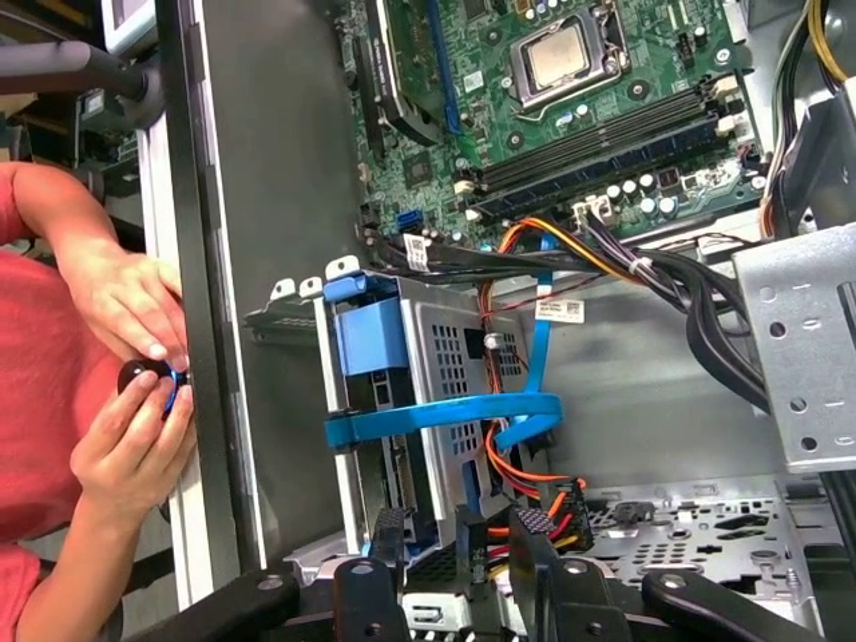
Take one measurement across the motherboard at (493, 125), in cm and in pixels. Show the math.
True size ≈ 26.3 cm
Endpoints: (353, 125), (752, 125)
Apparent size = 752 - 353 = 399 px
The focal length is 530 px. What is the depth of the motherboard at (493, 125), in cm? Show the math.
Depth = focal length * true size / apparent size = 530 * 26.3 / 399 = 34.9 cm
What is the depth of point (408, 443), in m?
0.213
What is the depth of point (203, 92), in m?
0.257
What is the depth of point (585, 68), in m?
0.312
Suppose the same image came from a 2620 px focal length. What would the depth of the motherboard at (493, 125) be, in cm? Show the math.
Depth = focal length * true size / apparent size = 2620 * 26.3 / 399 = 172.7 cm
